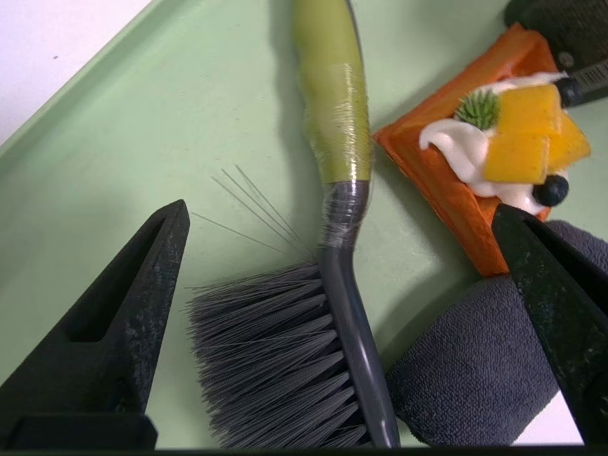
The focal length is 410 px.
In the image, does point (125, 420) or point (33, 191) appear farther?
point (33, 191)

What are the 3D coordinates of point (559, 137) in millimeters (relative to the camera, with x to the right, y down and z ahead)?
(95, -34, 150)

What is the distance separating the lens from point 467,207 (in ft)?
0.57

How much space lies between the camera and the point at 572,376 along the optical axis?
3.33 inches

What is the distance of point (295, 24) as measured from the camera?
0.18 m

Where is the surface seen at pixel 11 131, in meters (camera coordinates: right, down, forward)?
(-0.135, -0.045, 0.190)

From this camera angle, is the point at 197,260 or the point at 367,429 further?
the point at 197,260

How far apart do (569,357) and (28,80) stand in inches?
9.12

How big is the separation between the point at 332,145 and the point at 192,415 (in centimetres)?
14.8

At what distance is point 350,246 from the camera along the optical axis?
0.17 meters

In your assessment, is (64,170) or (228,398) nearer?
(228,398)

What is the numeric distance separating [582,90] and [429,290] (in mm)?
117

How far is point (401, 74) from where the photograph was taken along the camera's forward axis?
200 mm

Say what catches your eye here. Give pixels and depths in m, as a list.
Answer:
- tart slice [462,177]: 0.165 m
- brush [343,208]: 0.171 m

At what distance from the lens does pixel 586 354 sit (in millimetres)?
80

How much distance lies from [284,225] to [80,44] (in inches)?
4.99

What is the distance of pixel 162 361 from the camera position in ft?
0.66

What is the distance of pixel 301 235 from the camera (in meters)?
0.20
